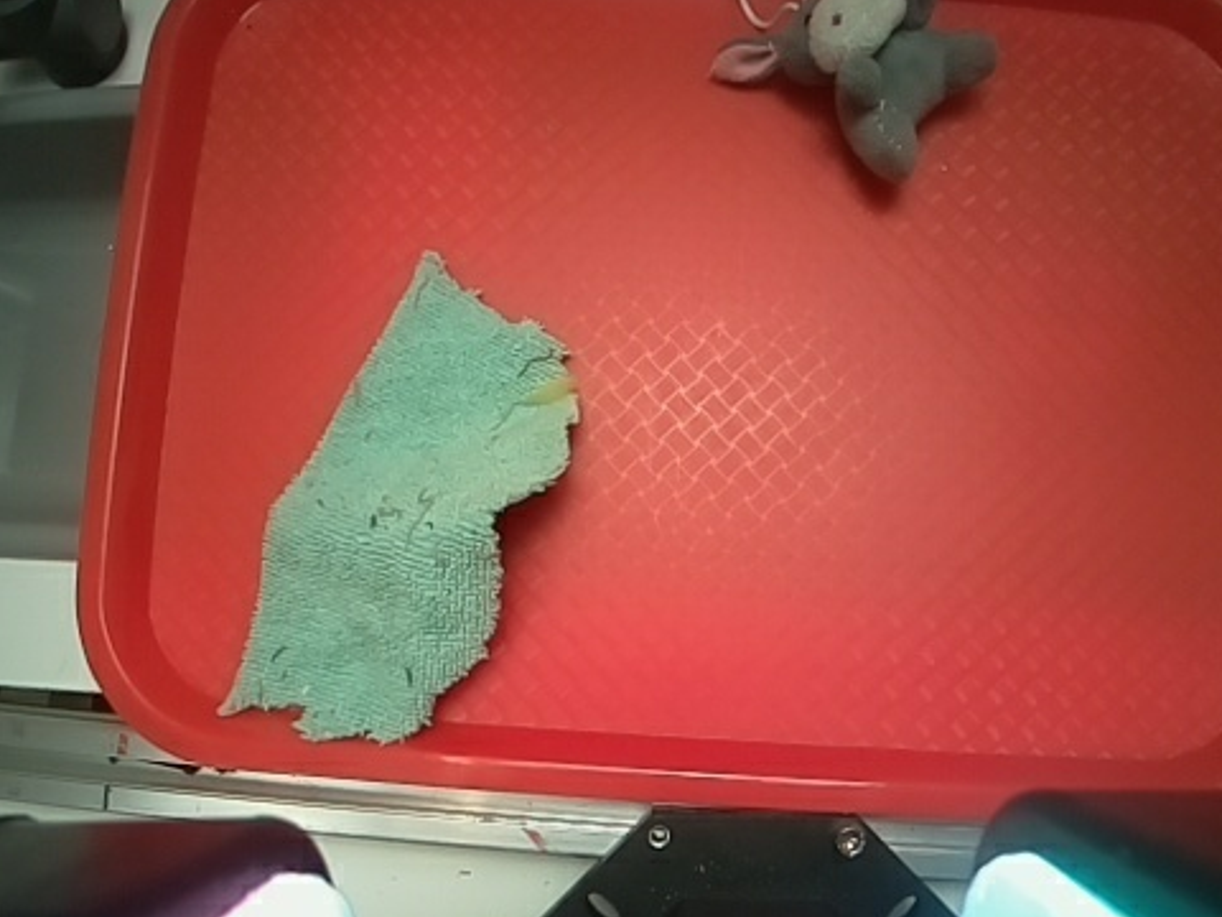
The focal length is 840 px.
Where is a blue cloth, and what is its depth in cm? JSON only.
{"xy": [403, 523], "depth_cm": 24.1}
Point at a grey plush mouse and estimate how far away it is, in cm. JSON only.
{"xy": [874, 57], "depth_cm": 26.3}
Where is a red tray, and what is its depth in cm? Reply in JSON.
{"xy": [922, 582], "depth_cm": 27.3}
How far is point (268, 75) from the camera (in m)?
0.29
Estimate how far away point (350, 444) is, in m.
0.27
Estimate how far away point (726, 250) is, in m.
0.28
